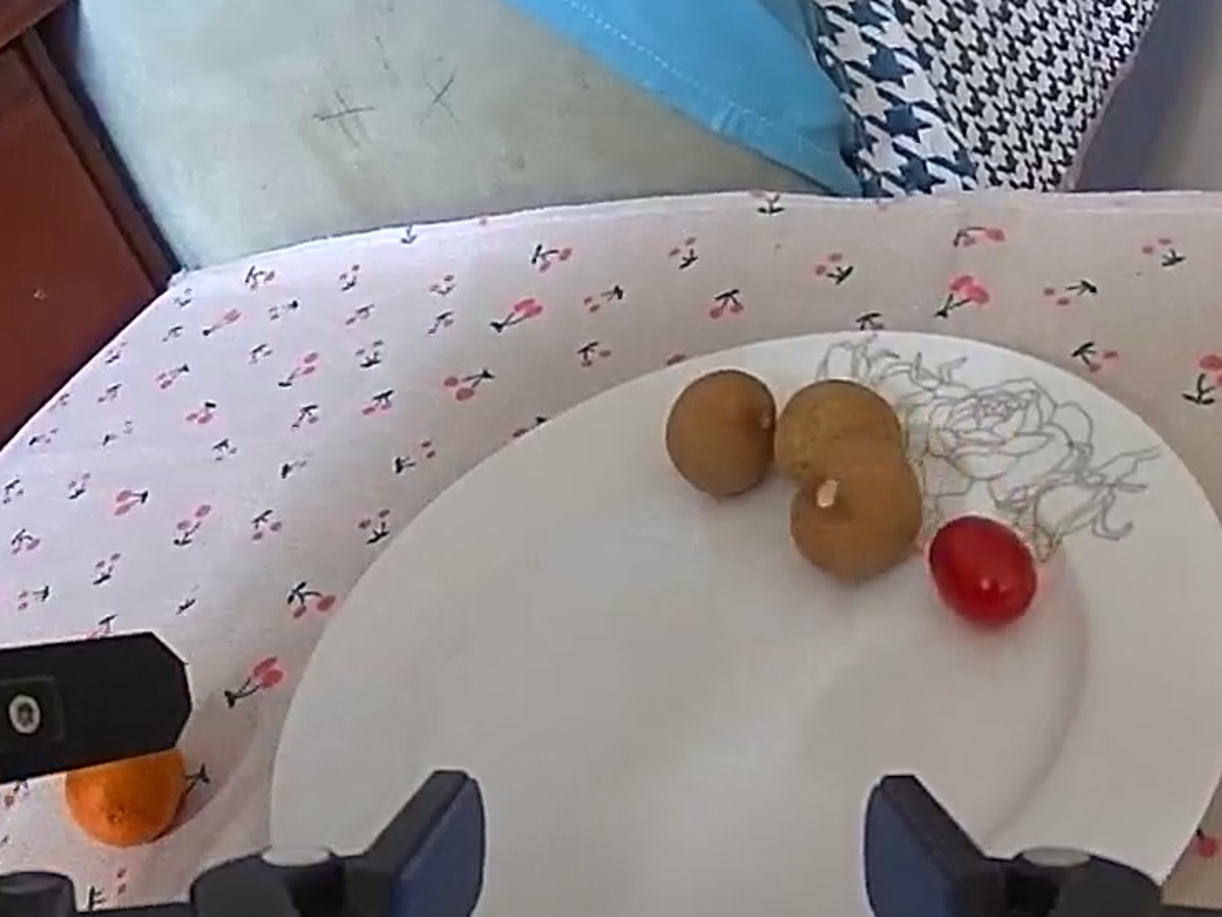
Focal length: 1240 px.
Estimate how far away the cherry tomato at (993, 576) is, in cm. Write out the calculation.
Actual size ≈ 2.3 cm
Edges: (930, 545), (1033, 596)
Apparent size = √((1033 - 930)² + (596 - 545)²) = 115 px
Depth = focal length × actual size / apparent size = 1240 × 2.3 / 115 = 24.8 cm
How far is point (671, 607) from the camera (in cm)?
27.6
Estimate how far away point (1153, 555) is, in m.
0.229
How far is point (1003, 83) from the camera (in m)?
0.572
